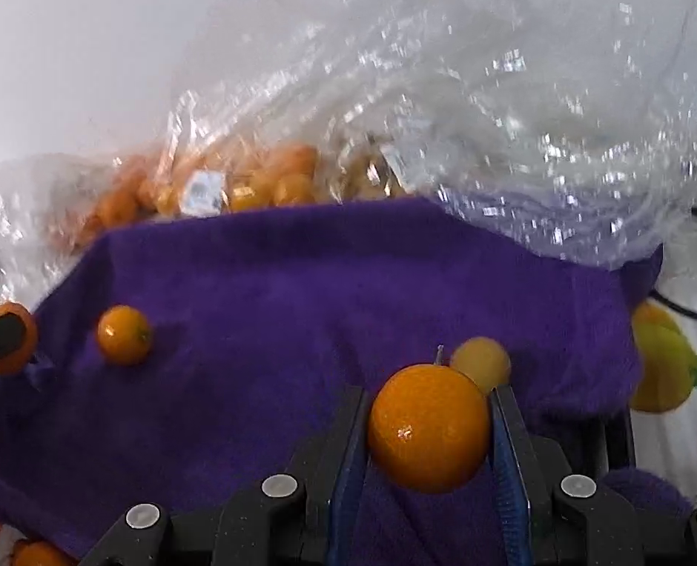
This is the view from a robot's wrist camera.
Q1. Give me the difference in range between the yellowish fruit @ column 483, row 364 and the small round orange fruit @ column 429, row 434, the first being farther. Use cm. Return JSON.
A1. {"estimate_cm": 6.3}

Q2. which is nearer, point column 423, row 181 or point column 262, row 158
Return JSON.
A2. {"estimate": "point column 423, row 181"}

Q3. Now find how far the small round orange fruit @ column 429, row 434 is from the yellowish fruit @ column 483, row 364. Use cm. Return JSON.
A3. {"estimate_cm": 7.1}

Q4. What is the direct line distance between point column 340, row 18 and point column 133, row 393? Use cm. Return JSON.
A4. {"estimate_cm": 29.5}

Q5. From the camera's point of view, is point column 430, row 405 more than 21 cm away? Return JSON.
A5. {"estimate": false}

